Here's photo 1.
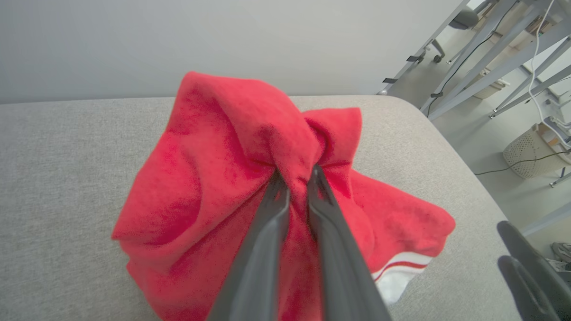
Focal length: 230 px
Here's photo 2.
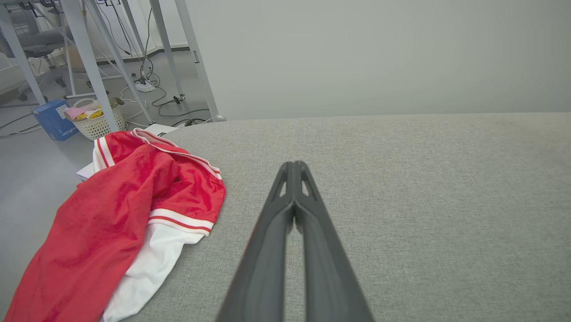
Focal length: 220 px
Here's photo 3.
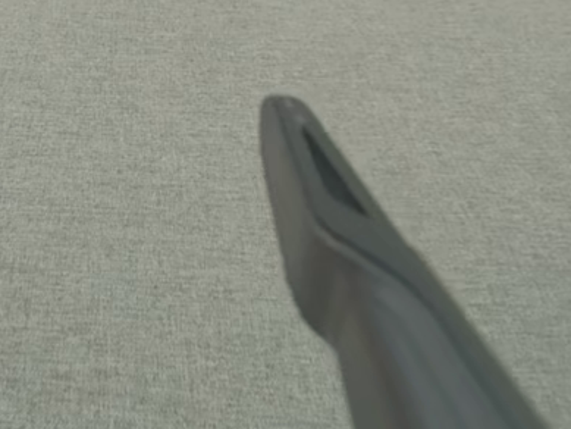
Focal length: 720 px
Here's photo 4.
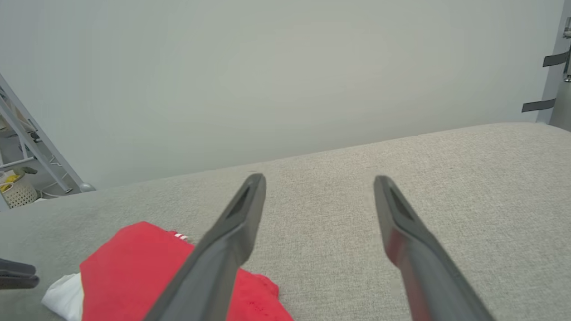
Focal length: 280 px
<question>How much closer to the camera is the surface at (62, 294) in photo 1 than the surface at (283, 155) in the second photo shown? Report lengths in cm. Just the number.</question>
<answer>18.5</answer>
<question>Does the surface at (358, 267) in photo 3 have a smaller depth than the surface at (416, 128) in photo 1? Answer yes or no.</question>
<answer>yes</answer>
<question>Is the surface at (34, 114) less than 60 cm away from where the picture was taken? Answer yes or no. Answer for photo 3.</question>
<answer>yes</answer>
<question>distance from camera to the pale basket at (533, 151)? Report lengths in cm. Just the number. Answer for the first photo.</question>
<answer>161.7</answer>
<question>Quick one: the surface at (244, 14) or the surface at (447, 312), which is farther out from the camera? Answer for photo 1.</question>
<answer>surface at (244, 14)</answer>
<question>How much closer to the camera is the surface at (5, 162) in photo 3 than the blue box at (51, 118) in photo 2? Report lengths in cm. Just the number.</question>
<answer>88.9</answer>
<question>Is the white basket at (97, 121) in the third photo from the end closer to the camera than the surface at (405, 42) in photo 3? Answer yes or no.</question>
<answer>no</answer>
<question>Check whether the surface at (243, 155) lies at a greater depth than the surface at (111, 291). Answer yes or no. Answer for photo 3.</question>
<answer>yes</answer>
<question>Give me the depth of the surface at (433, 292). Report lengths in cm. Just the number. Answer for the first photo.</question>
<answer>30.4</answer>
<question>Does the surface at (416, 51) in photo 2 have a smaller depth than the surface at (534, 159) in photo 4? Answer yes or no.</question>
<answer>no</answer>
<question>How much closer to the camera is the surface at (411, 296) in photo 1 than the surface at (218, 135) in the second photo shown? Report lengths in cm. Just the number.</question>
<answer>14.9</answer>
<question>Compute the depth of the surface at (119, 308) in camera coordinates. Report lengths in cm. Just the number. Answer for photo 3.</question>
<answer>23.6</answer>
